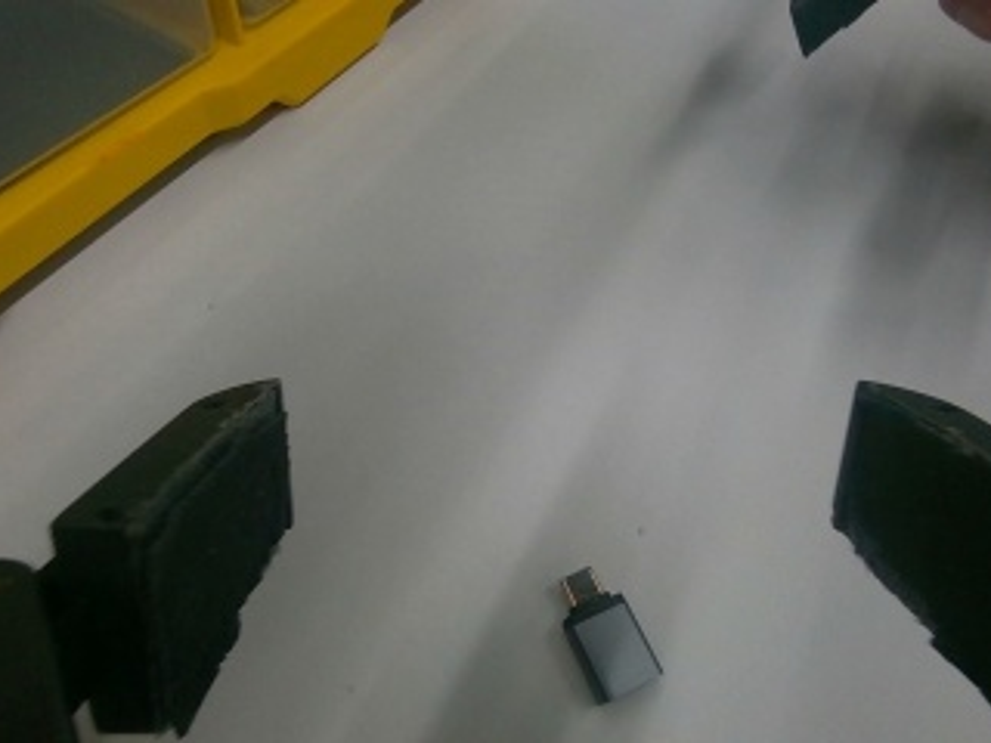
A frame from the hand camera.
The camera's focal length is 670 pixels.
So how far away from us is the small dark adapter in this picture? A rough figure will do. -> 14 centimeters
